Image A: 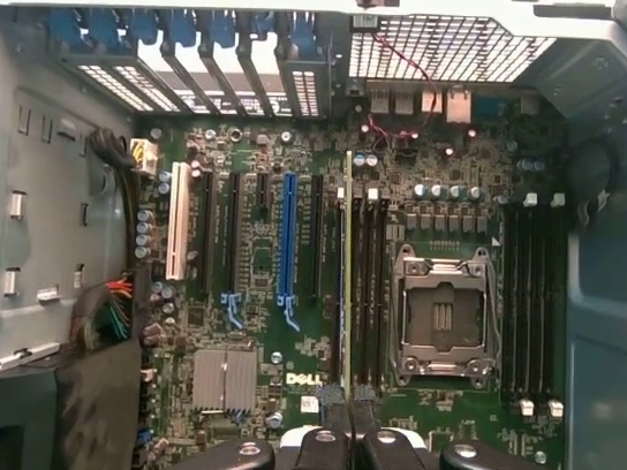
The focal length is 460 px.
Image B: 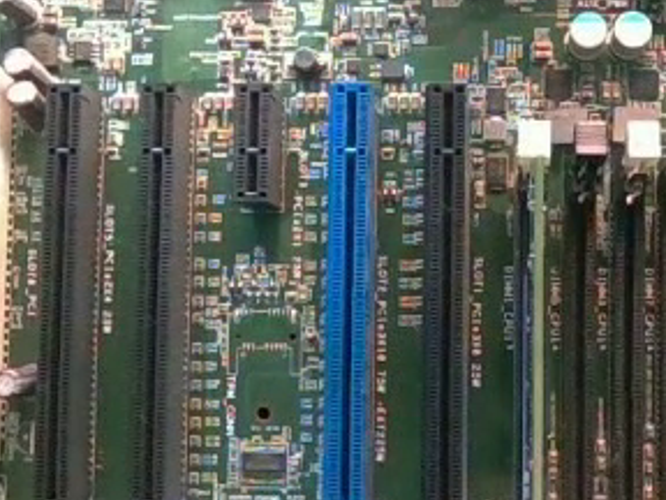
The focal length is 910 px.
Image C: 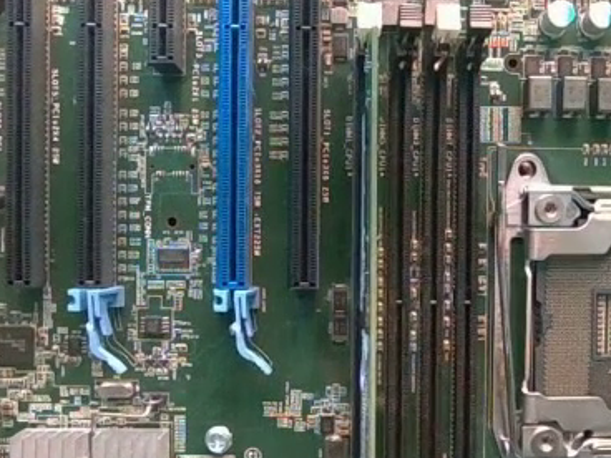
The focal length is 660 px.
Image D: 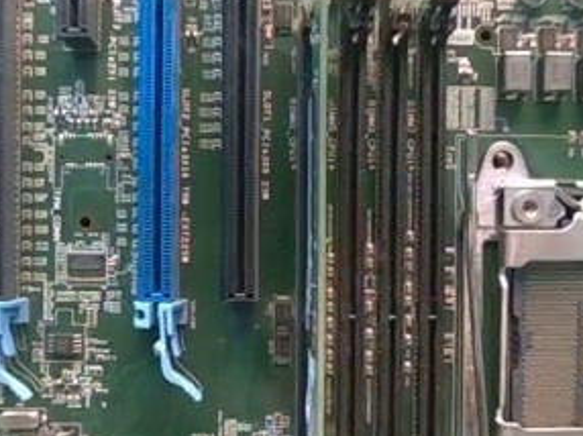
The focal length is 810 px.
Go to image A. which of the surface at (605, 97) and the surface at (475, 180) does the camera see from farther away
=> the surface at (475, 180)
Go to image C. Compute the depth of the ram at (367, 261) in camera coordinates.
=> 186 millimetres
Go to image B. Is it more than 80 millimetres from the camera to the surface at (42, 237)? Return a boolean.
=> true
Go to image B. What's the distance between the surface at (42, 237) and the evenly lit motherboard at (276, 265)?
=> 50 millimetres
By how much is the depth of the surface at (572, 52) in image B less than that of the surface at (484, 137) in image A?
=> 142 millimetres
